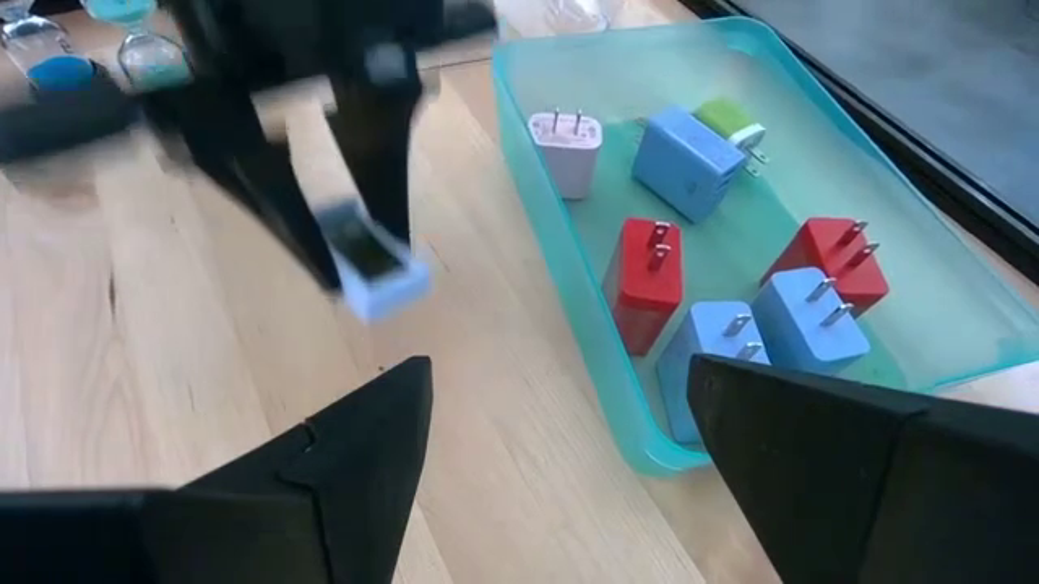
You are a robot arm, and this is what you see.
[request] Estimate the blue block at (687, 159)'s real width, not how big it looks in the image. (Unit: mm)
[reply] 59 millimetres
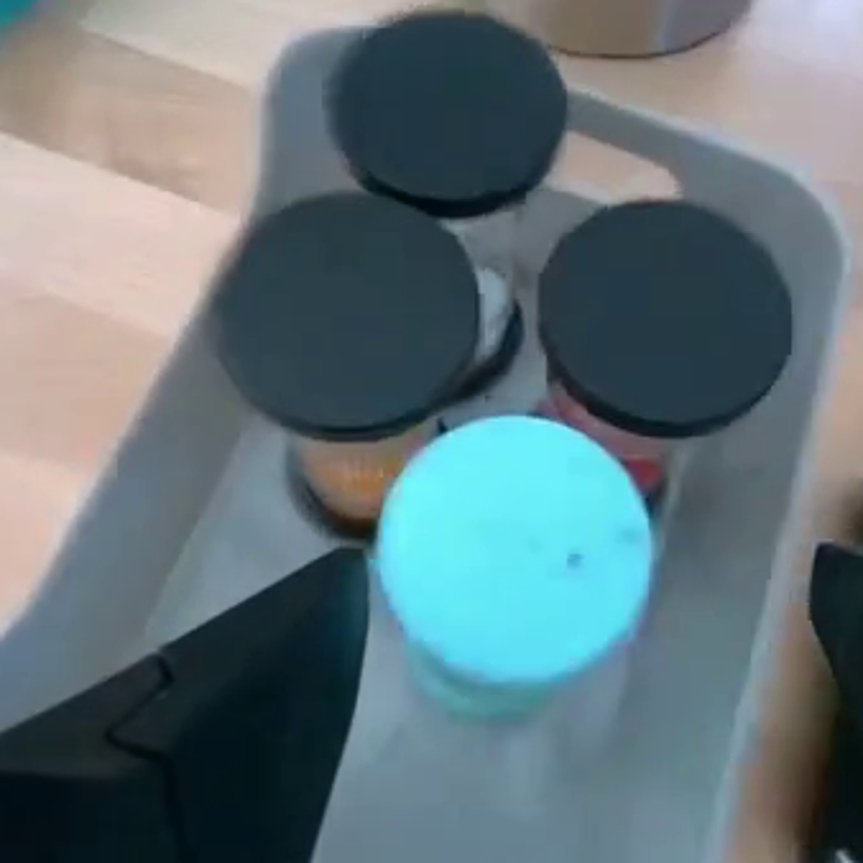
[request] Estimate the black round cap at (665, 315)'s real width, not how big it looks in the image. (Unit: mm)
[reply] 46 millimetres
